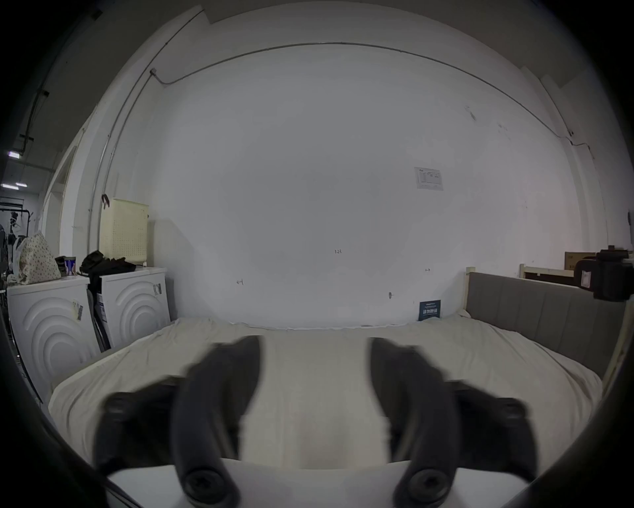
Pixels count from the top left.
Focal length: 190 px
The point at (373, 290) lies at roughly 1.139m from the camera.
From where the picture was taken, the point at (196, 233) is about 1.190m away.
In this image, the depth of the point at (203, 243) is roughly 1.188m.
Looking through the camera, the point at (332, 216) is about 1.145m away.
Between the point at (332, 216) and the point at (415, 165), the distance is 0.715m.
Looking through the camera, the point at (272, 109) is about 1.141m away.
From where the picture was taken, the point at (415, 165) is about 1.115m away.
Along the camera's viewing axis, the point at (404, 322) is 1.129m out.
